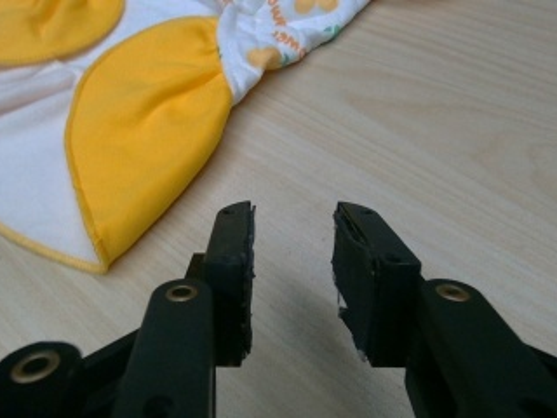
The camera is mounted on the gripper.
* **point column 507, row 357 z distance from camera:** 53 millimetres
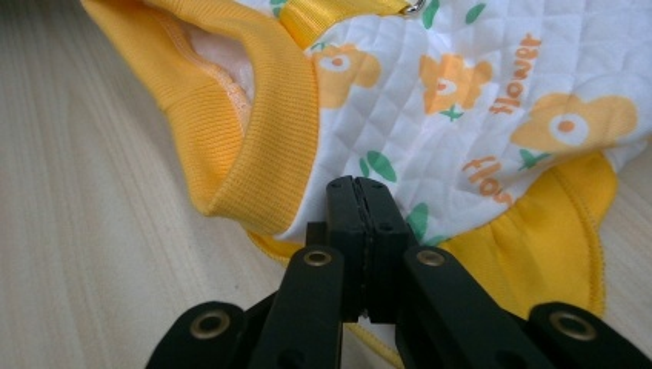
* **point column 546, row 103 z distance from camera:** 102 millimetres
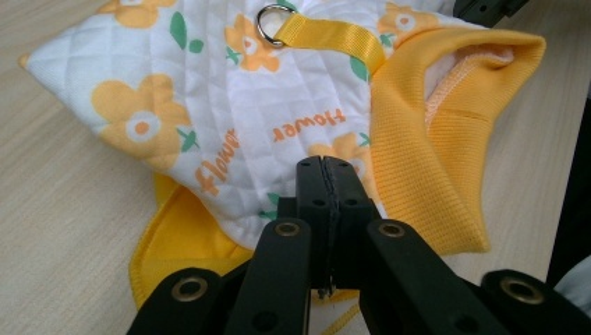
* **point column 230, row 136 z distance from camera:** 97 millimetres
